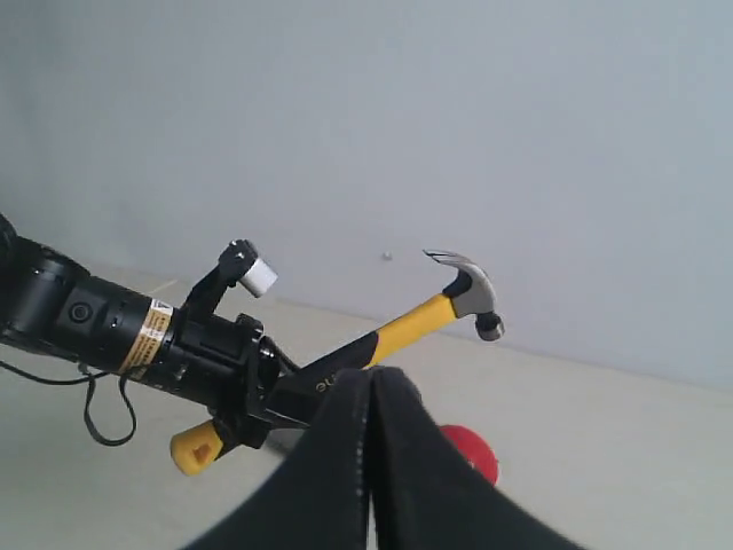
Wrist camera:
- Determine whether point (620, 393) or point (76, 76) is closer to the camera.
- Point (620, 393), I think.
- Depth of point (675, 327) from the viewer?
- Around 75.1cm.
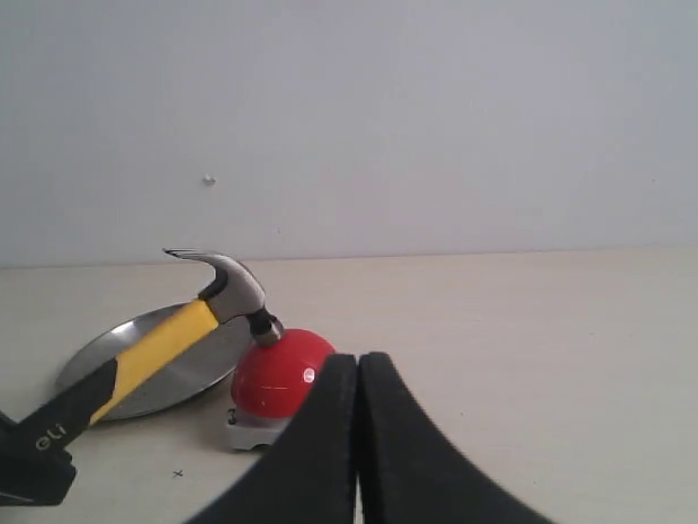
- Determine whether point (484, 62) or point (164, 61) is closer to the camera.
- Point (484, 62), I think.
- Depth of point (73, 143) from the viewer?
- Around 83.8cm.
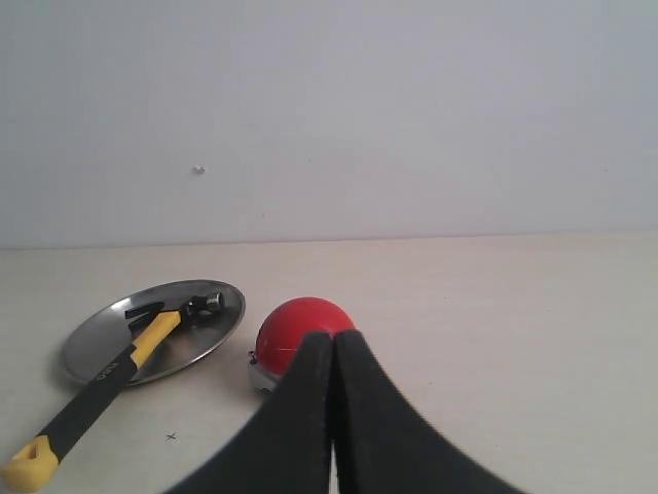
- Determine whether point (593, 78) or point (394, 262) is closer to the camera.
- Point (593, 78), I think.
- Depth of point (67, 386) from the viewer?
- Around 53.4cm.
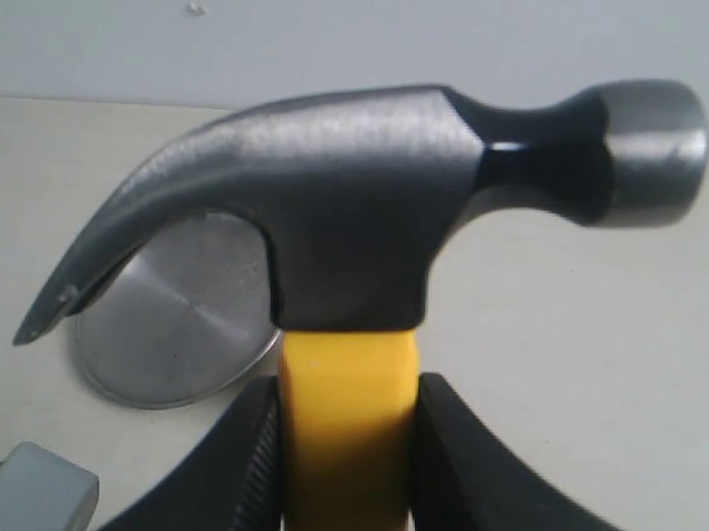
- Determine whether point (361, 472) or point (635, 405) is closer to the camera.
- Point (361, 472), I think.
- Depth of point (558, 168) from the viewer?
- Around 9.3cm.
